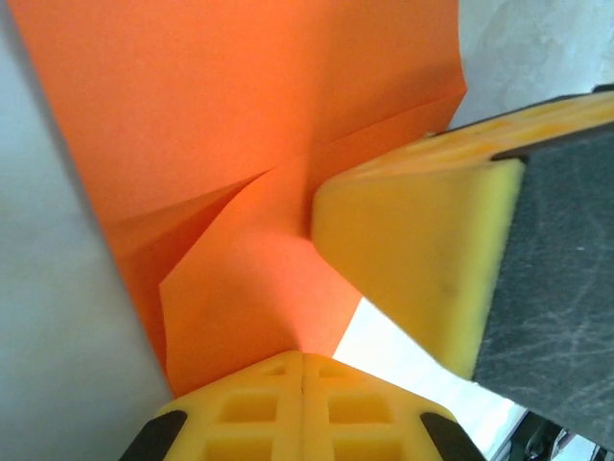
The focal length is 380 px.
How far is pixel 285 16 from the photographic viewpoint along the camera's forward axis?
0.067 metres

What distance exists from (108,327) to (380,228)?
4.9 centimetres

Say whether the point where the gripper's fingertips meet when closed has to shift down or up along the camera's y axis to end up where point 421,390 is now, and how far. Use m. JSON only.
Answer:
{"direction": "down", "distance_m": 0.027}

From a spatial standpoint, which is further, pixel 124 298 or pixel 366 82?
pixel 366 82

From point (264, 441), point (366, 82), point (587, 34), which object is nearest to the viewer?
point (264, 441)

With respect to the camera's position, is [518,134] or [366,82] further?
[366,82]

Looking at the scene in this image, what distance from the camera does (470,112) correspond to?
11.4 cm

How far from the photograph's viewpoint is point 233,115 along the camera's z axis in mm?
66

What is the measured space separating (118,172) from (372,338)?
0.282ft

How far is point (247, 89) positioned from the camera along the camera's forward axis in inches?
2.60

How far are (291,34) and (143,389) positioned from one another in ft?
0.232

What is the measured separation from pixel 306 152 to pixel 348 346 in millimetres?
58

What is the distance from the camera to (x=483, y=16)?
0.104 m

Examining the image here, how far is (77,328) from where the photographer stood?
0.194 ft

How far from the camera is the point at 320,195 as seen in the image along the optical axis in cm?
7.9

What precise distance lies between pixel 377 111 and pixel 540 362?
2.41 inches

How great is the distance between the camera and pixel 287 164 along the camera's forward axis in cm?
7.6

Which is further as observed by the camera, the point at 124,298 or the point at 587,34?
the point at 587,34

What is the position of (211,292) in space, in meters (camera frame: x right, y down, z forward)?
(-0.017, 0.011, 0.073)

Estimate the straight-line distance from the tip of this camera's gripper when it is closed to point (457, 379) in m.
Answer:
0.107

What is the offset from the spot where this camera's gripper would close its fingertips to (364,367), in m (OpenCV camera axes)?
(0.019, 0.007, 0.022)

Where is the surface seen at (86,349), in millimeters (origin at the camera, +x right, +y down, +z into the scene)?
(-35, 19, 61)

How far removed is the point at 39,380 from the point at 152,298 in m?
0.020

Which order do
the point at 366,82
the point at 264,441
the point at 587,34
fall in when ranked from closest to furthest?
1. the point at 264,441
2. the point at 366,82
3. the point at 587,34

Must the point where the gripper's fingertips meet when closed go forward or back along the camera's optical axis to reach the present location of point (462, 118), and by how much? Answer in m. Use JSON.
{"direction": "forward", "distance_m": 0.018}

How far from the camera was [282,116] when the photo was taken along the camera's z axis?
0.236ft

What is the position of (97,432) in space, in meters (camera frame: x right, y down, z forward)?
(-0.036, 0.035, 0.066)
